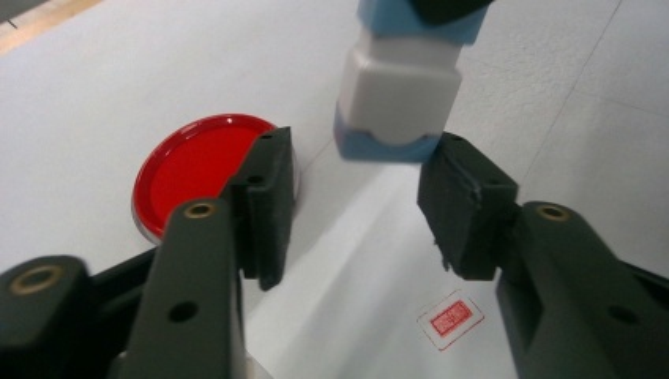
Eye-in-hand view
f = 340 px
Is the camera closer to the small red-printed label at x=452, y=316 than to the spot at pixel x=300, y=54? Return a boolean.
true
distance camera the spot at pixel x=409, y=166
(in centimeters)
approx. 17.0 cm
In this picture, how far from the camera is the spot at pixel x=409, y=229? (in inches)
approx. 5.9 in
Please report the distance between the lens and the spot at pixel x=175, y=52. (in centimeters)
approx. 25.4 cm
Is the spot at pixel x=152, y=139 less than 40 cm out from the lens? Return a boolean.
true
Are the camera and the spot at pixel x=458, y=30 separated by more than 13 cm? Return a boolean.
false
